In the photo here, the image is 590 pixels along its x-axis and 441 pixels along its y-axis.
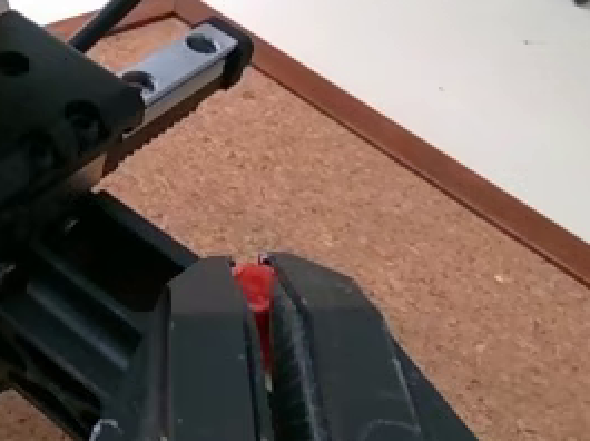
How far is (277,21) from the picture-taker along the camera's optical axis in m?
0.425

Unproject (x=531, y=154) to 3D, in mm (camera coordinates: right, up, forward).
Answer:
(94, 27, 371)

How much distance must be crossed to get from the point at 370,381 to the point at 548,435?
0.183m

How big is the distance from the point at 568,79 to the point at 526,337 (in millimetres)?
197

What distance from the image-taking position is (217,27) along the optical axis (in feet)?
0.546

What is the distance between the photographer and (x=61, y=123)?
0.417 feet

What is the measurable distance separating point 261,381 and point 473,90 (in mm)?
349

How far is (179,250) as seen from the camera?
5.52 inches

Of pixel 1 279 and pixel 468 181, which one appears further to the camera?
pixel 468 181

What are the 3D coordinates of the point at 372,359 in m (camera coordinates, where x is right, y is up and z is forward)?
(0.006, -0.012, 0.077)

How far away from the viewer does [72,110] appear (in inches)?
5.19

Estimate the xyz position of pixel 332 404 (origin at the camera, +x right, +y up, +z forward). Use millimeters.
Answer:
(3, -15, 71)

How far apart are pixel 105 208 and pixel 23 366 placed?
29 millimetres

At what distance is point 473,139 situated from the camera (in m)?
0.373

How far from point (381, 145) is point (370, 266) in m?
0.067

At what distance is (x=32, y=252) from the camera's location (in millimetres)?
129

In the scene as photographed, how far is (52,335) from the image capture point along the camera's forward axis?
0.410 ft

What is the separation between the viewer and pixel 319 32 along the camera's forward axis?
423 millimetres

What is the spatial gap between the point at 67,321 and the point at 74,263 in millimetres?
10
